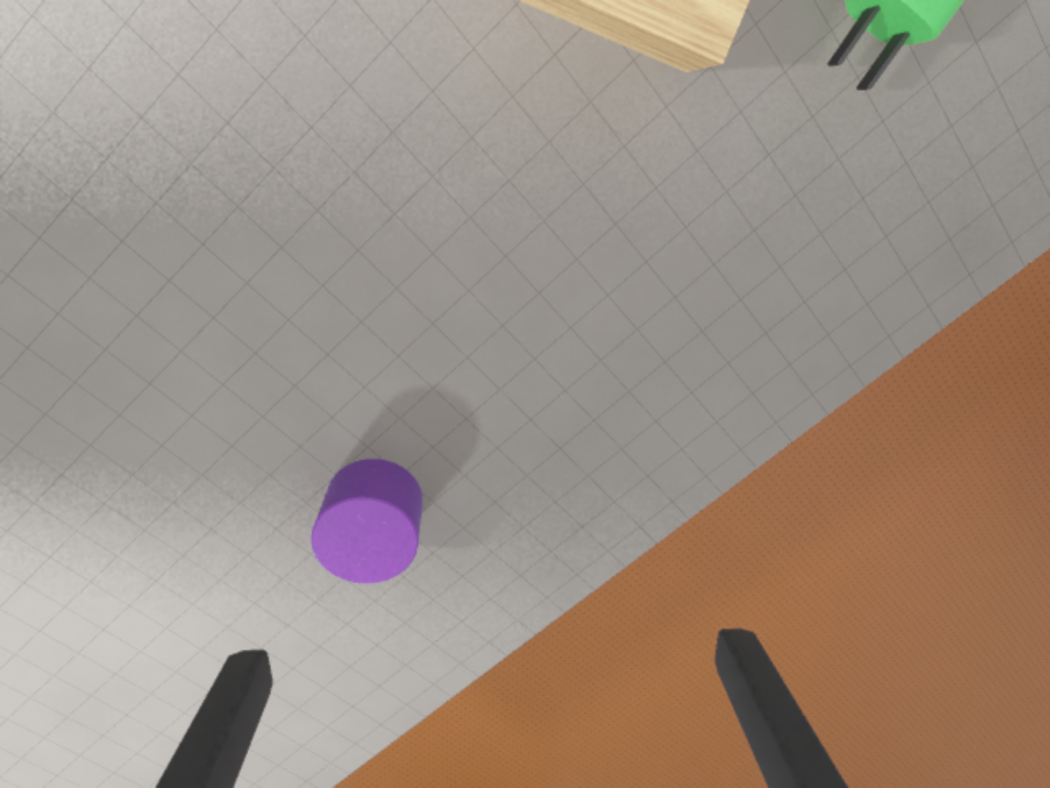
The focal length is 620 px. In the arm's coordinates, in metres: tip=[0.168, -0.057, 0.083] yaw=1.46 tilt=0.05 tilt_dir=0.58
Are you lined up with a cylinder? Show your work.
Cylinder: pixel (368, 522)
Going straight down, the gripper lands at: (478, 366)
Gap right in the picture ≈ -0.041 m
Gap up in the picture ≈ -0.047 m
Picture right, in the arm's axes = (cos(yaw), sin(yaw)) = (cos(1.46), sin(1.46)) = (0.111, 0.994)
Picture up, in the arm's axes = (-sin(yaw), cos(yaw)) = (-0.994, 0.111)
Move = gap right * picture right + gap up * picture up = -0.041 * (0.111, 0.994) + (-0.047) * (-0.994, 0.111) = (0.042, -0.046) m
Goal = tip + move = (0.168, -0.057) + (0.042, -0.046) = (0.210, -0.103) m
Length of the move = sqrt(0.042^2 + (-0.046)^2) = 0.062 m
Lined up (within 0.02 m)? 0.062 >= 0.02, so no
